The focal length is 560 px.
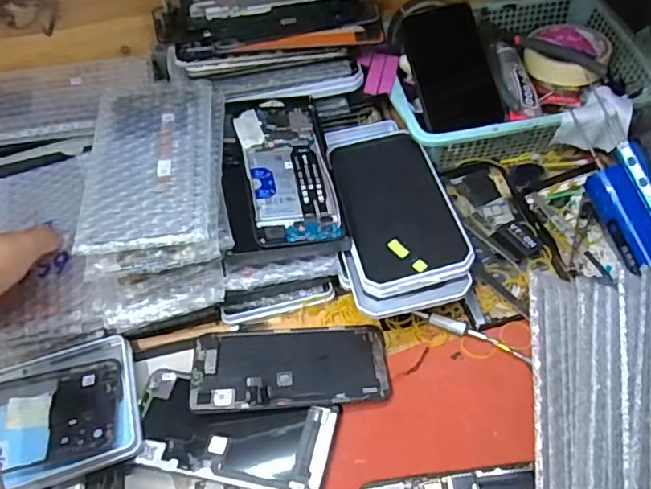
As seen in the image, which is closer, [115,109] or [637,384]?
[637,384]

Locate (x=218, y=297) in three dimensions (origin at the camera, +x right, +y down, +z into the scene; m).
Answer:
(-0.082, 0.041, 0.447)

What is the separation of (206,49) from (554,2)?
0.387 m

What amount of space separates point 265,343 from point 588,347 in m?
0.255

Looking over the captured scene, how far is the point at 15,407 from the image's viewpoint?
1.484ft

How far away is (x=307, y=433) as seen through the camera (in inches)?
16.84

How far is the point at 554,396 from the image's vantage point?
1.130 ft

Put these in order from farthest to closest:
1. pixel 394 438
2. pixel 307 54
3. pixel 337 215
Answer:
pixel 307 54 > pixel 337 215 > pixel 394 438

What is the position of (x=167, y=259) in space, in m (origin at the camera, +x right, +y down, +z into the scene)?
(-0.112, 0.011, 0.417)

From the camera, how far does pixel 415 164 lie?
1.720ft

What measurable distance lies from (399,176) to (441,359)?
0.562 ft

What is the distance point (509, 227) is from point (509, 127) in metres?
0.093

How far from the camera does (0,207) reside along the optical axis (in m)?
0.527

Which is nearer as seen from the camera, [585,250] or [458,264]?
[458,264]

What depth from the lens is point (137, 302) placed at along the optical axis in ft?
1.470

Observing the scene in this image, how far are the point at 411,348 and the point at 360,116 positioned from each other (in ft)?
0.878

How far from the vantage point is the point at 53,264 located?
484 millimetres

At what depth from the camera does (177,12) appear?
524mm

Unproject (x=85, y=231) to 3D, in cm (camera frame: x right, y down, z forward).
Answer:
(-16.5, -0.9, 41.3)

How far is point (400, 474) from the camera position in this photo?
1.341 ft

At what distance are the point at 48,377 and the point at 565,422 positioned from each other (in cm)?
38.9

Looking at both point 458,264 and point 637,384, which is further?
point 458,264

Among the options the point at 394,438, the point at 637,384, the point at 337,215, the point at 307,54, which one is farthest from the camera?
the point at 307,54
